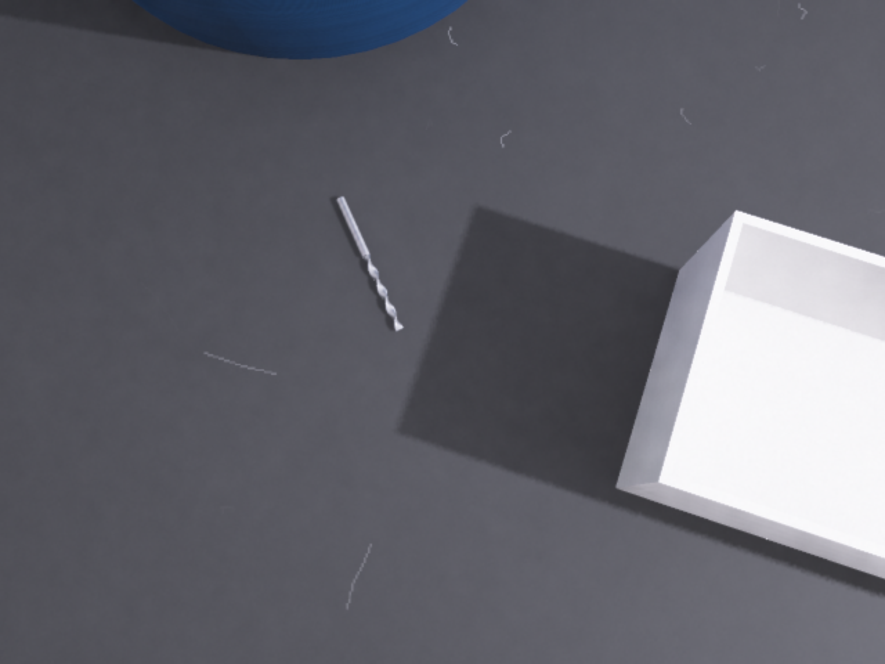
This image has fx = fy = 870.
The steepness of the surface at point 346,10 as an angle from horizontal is 77°.
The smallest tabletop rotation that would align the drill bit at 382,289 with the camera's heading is 22°.
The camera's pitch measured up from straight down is 12°.
